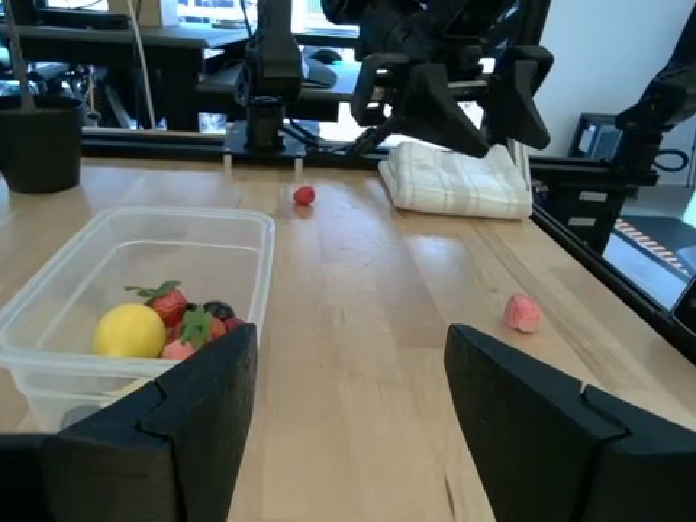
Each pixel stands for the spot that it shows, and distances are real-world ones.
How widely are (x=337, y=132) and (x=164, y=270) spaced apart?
1.895 feet

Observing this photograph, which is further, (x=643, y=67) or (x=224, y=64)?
(x=643, y=67)

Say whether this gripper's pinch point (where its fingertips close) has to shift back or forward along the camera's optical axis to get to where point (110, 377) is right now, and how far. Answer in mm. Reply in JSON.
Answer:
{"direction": "forward", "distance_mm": 90}

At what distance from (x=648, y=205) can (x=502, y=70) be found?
2.894 m

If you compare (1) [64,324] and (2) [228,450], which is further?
(1) [64,324]

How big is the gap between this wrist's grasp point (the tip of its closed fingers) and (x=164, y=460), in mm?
59

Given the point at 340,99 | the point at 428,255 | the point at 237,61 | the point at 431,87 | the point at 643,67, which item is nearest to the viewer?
the point at 431,87

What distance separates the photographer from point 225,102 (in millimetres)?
905

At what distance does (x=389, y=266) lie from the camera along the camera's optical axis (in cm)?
46.3

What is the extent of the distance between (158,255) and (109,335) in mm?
98

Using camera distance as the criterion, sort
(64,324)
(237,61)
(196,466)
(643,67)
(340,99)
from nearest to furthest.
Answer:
(196,466), (64,324), (340,99), (237,61), (643,67)

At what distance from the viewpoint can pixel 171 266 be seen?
1.183 ft

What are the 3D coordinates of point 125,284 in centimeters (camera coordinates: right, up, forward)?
(-16.5, -1.8, 33.5)

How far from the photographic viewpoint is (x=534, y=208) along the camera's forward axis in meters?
0.631

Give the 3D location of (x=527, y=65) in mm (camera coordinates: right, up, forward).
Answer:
(150, 165, 410)

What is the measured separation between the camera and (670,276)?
2.082 m

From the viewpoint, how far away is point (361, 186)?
663mm

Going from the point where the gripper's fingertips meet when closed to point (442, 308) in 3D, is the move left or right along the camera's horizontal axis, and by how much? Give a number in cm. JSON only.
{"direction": "right", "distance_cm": 7.8}

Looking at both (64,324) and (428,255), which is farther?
(428,255)

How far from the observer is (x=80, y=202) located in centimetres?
51.5

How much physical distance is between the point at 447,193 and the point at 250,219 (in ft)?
0.995

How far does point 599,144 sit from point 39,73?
97.49 inches

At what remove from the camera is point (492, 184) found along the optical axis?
0.593 meters

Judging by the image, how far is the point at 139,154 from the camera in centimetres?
67.6

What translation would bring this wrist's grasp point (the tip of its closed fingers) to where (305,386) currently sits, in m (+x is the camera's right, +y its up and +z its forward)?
(-0.030, -0.062, 0.195)

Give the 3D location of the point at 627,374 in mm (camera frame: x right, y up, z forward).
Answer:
(202, -83, 356)

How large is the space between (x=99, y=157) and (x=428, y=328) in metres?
0.555
